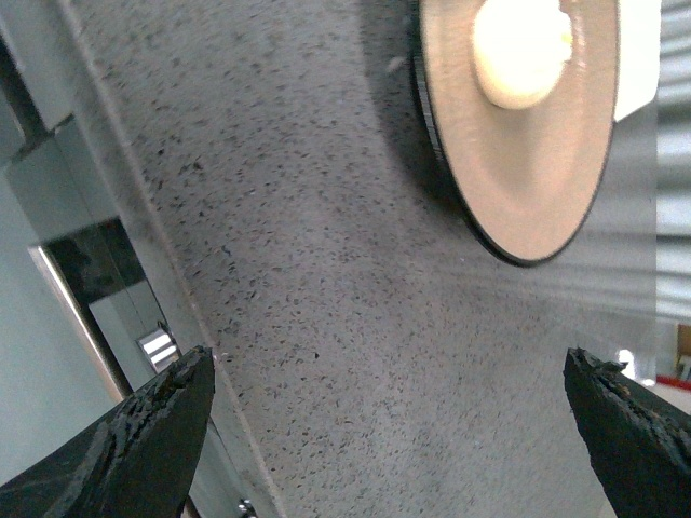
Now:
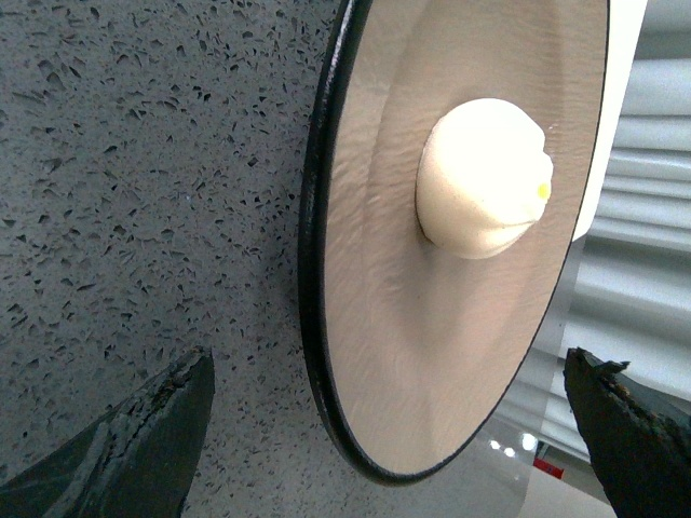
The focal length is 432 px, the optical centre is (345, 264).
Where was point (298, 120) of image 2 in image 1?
[389, 41]
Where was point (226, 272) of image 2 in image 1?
[371, 142]
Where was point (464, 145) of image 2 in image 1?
[500, 22]
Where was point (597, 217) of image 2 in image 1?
[663, 84]
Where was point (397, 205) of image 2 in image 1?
[464, 79]
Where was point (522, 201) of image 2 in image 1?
[548, 46]
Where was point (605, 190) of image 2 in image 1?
[666, 55]
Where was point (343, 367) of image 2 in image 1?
[457, 159]
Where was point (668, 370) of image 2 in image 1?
out of view
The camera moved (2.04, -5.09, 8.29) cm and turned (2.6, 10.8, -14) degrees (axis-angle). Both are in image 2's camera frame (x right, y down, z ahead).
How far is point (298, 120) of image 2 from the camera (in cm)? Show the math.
In image 1: (389, 41)
Lens distortion: small
Corrected for the turn = (389, 41) rotated by (-2.6, -10.8, 14) degrees = (357, 75)
Shift in x = 357 - 298 = 59 px
Pixels from centre = 357 - 345 = 12 px
Depth = (focal length × move right - pixels from centre × move ahead) / shift = (432 × 2.04 - 12 × 8.29) / 59 = (881.28 - 99.48) / 59 = 781.8 / 59 = 13.3 cm
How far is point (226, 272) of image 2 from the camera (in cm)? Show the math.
In image 1: (371, 142)
Lens distortion: small
Corrected for the turn = (371, 142) rotated by (-2.6, -10.8, 14) degrees = (316, 163)
Shift in y = 163 - 272 = -109 px
Pixels from centre = 163 - 264 = -101 px
Depth = (focal length × move down - pixels from centre × move ahead) / shift = (432 × (-5.09) - (-101) × 8.29) / (-109) = (-2198.88 - (-837.29)) / (-109) = -1361.59 / (-109) = 12.5 cm
